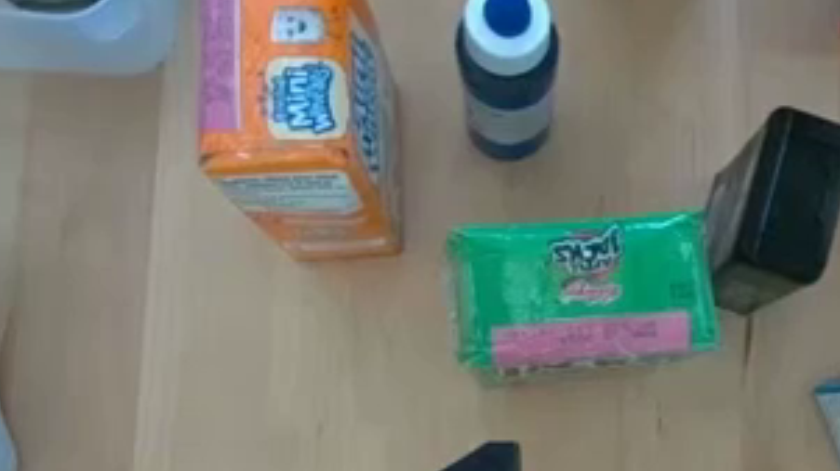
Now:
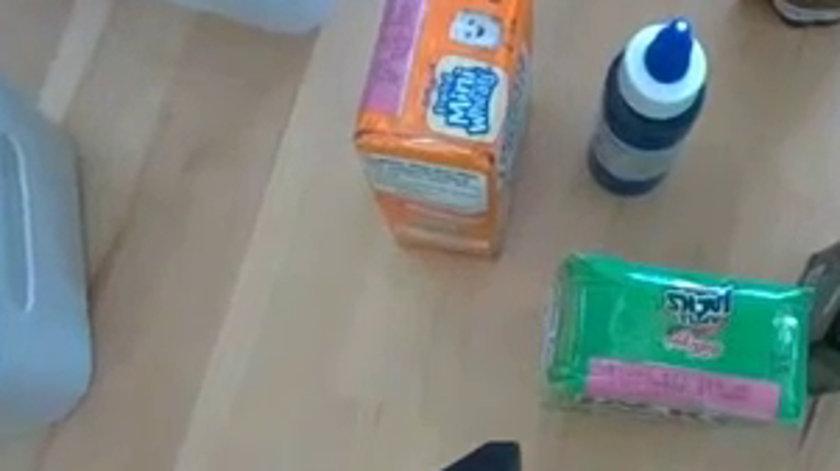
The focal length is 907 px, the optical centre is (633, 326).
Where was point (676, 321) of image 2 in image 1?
[568, 273]
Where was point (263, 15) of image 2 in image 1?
[99, 60]
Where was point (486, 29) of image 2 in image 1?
[308, 23]
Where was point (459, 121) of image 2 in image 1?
[302, 123]
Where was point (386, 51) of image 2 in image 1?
[211, 68]
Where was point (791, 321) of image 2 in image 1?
[685, 247]
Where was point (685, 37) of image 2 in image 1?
out of view
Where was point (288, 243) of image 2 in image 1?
[186, 286]
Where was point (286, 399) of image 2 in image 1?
[222, 442]
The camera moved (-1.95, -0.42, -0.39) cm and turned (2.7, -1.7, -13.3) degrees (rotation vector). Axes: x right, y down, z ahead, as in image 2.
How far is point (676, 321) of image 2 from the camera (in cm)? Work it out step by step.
Same point in image 1: (568, 273)
Lens distortion: small
Without the rotation = (568, 273) rotated by (-2.7, 1.7, 13.3) degrees = (604, 305)
Disparity in x = 604 − 676 = -72 px
Pixels from centre = 604 − 633 = -29 px
Depth = (focal length × move right − pixels from centre × move ahead) / disparity = (907 × (-1.95) − (-29) × (-0.39)) / (-72) = (-1768.65 − 11.31) / (-72) = -1779.96 / (-72) = 24.7 cm
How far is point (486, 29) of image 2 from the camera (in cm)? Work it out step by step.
Same point in image 1: (308, 23)
Lens distortion: small
Without the rotation = (308, 23) rotated by (-2.7, 1.7, 13.3) degrees = (414, 10)
Disparity in x = 414 − 486 = -72 px
Pixels from centre = 414 − 633 = -219 px
Depth = (focal length × move right − pixels from centre × move ahead) / disparity = (907 × (-1.95) − (-219) × (-0.39)) / (-72) = (-1768.65 − 85.41) / (-72) = -1854.06 / (-72) = 25.8 cm
